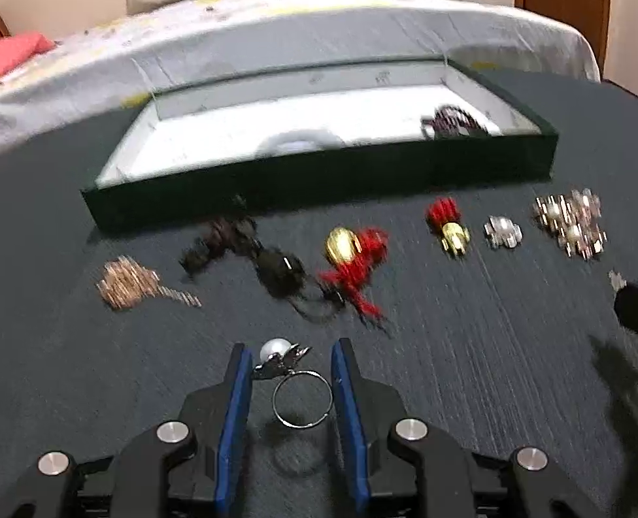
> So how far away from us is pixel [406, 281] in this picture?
19.0 cm
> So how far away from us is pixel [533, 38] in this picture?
56.0 cm
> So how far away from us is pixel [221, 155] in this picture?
30.5 cm
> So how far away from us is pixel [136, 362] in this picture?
16.3 cm
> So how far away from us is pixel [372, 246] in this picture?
19.6 cm
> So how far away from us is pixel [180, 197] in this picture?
23.3 cm
